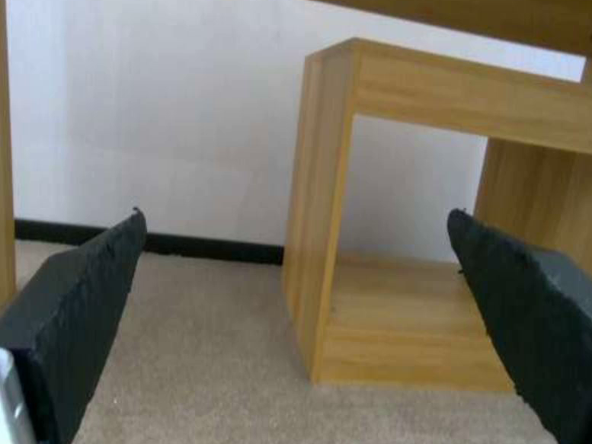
Now determine: the point at <216, 443> or the point at <238, 392>, which is farther from the camera? Tell me briefly.
Answer:
My answer is the point at <238, 392>.
How far would I have to move to get from the point at <373, 112> to the point at <238, 392> in a straight line? Tell me briefly.
Answer:
That's roughly 46.3 centimetres.
Given the point at <360, 352> and the point at <266, 235>, return the one farther from the camera. Tell me briefly.
Answer:
The farther one is the point at <266, 235>.
